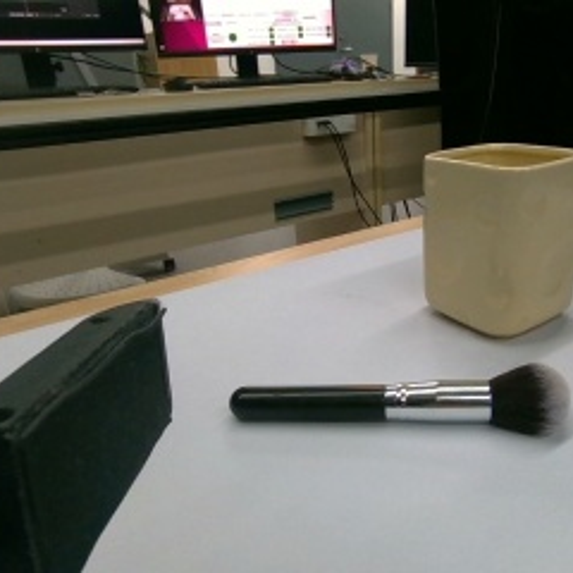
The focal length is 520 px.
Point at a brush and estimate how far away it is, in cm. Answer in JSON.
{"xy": [519, 399], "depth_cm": 23.9}
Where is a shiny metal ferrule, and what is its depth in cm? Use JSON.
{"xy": [438, 399], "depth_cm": 25.0}
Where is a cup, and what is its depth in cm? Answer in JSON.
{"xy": [504, 189], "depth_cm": 28.5}
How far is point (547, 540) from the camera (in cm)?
19.0
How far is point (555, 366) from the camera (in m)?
0.299
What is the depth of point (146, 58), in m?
1.915
